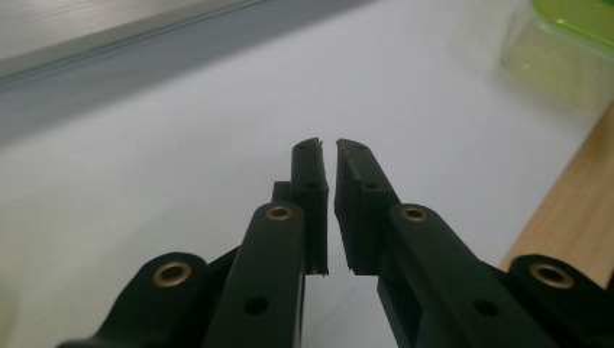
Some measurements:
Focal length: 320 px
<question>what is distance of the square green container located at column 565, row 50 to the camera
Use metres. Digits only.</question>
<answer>0.253</answer>
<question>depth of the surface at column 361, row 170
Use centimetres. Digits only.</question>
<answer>9.4</answer>
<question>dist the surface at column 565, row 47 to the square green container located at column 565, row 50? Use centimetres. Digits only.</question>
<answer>0.4</answer>
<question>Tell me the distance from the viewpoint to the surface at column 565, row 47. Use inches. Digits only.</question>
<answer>9.9</answer>
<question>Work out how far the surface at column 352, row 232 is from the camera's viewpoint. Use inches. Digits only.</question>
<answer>3.4</answer>
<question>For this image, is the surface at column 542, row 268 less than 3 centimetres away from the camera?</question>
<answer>no</answer>
